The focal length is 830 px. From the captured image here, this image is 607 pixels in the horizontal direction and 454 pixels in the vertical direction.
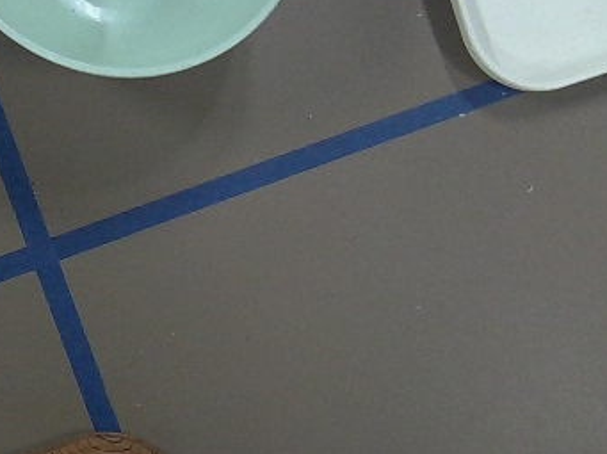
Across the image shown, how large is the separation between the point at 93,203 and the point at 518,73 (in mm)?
193

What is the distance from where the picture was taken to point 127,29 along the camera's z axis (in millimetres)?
330

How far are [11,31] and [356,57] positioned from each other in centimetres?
15.3

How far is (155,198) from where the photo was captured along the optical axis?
342 millimetres

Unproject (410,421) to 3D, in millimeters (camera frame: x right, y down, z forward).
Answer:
(46, 84, 365)

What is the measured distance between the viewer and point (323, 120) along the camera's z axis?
0.361m

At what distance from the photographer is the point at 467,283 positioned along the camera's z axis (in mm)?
374

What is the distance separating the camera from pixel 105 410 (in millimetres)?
333

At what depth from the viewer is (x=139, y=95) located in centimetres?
34.2

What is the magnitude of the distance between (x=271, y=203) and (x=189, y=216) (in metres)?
0.036

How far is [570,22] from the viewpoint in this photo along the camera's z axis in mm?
389

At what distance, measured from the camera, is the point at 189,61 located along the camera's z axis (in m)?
0.290

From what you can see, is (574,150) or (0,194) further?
(574,150)

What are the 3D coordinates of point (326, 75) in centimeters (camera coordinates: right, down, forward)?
(1.0, -6.6, 36.2)

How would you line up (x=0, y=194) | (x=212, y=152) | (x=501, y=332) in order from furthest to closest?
(x=501, y=332), (x=212, y=152), (x=0, y=194)

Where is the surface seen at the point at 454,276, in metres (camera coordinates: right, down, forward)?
(0.066, 0.022, 0.373)

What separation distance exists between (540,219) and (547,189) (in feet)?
0.046

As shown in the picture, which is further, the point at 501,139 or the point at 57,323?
the point at 501,139

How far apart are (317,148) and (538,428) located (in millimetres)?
157

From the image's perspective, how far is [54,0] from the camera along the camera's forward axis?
32.2cm

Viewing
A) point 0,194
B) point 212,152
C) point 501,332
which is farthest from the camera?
point 501,332

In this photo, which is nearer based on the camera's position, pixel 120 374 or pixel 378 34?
pixel 120 374

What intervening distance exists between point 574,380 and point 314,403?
119 millimetres
